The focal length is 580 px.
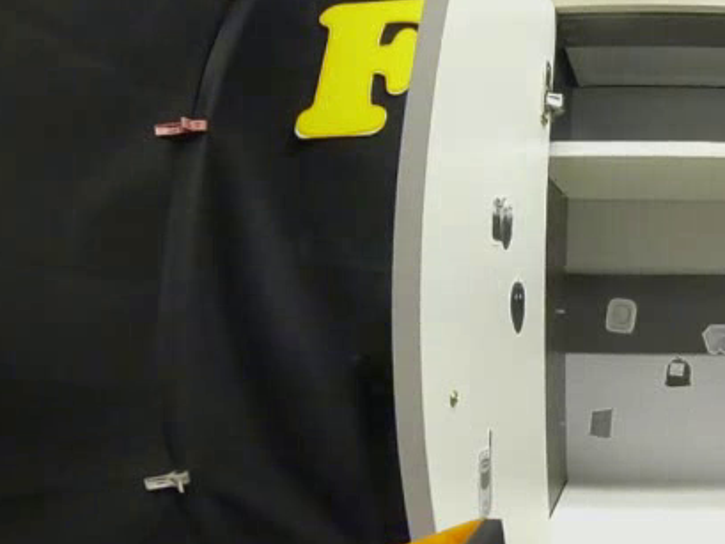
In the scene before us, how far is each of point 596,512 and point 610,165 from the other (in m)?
0.209

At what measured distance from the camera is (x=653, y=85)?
29.1 centimetres

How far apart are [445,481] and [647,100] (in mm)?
284

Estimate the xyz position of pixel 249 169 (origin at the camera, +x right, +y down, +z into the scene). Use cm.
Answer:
(-10.1, -9.2, 46.8)

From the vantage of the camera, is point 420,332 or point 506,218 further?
point 506,218

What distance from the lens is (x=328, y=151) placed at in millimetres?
446

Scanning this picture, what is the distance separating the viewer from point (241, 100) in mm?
480

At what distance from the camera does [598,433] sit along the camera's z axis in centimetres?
31.0

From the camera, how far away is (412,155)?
0.116 m

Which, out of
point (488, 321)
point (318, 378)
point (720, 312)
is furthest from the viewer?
point (318, 378)

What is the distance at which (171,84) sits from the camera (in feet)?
1.524

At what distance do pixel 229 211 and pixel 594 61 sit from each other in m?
0.314

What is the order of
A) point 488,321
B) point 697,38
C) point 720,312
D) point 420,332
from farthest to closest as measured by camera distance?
1. point 720,312
2. point 697,38
3. point 488,321
4. point 420,332

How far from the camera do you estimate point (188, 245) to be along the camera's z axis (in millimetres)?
469

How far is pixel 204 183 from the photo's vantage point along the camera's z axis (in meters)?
0.473

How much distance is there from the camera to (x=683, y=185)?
242mm

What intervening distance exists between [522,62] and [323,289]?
0.296m

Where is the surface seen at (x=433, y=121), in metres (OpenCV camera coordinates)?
(0.013, -0.035, 0.115)

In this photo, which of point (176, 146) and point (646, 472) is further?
point (176, 146)

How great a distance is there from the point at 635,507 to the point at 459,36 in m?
0.279

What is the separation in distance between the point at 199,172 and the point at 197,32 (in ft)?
0.495

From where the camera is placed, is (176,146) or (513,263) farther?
(176,146)

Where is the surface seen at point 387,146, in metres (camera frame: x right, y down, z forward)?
(0.015, -0.107, 0.428)
